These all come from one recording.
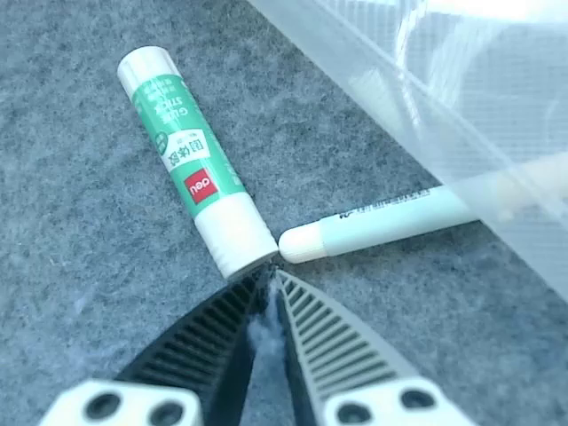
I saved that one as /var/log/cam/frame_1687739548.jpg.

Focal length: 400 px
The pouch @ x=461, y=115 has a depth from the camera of 11.7 cm.
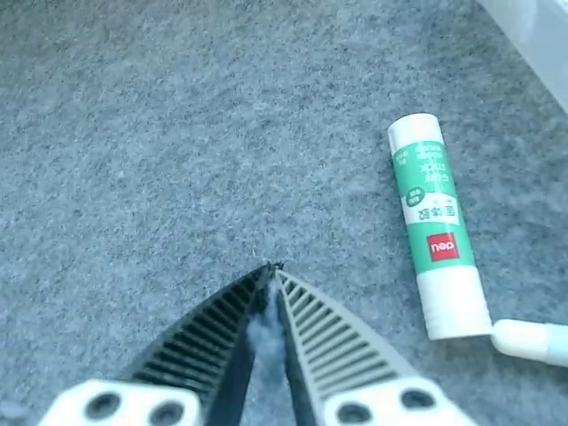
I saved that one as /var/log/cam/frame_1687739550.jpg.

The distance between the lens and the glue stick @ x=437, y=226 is 13.5 cm.
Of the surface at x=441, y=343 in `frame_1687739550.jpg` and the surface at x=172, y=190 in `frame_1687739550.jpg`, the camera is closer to the surface at x=441, y=343 in `frame_1687739550.jpg`.
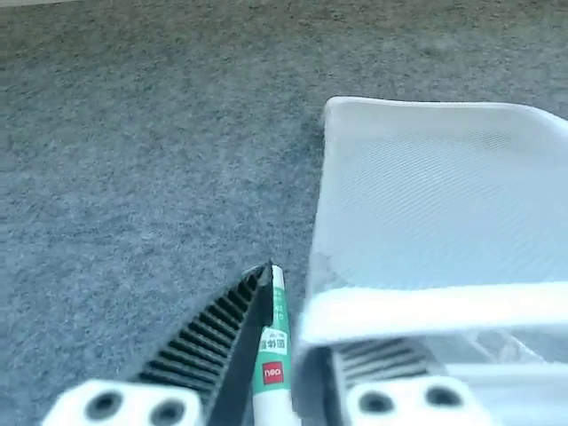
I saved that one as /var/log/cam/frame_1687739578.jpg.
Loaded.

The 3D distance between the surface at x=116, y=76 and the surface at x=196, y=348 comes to 30.7 cm.
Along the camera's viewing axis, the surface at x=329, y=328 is 9.2 cm out.
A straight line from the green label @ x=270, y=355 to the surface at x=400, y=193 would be 11.0 cm long.
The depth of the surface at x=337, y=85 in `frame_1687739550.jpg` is 19.0 cm.
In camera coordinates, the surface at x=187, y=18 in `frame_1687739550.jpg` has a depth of 24.9 cm.
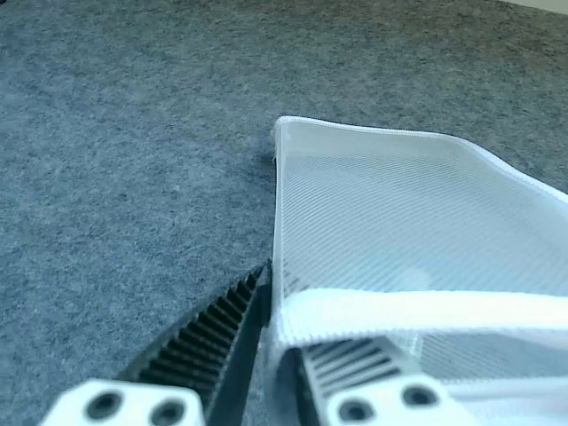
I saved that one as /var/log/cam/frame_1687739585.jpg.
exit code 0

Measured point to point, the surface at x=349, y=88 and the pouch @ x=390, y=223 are 14.1 cm apart.
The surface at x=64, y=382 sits 20.3 cm from the camera.
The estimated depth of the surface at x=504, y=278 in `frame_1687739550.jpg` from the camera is 13.9 cm.
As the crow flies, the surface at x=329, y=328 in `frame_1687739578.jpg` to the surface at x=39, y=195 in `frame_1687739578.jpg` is 24.8 cm.
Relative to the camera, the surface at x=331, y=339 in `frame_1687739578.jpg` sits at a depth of 8.9 cm.
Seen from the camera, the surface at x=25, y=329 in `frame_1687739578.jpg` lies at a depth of 21.2 cm.
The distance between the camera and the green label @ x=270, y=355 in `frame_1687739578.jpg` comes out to 17.6 cm.
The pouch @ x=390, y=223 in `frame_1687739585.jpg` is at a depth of 22.3 cm.
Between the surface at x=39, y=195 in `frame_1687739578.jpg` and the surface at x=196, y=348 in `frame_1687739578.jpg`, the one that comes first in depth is the surface at x=196, y=348 in `frame_1687739578.jpg`.
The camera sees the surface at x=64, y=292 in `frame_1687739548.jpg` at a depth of 15.8 cm.
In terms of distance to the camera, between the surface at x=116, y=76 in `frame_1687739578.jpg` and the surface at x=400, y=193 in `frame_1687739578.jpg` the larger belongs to the surface at x=116, y=76 in `frame_1687739578.jpg`.
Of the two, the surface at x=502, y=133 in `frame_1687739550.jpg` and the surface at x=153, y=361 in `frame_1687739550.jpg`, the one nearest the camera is the surface at x=153, y=361 in `frame_1687739550.jpg`.
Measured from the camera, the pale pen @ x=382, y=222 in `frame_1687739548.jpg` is 11.4 cm away.
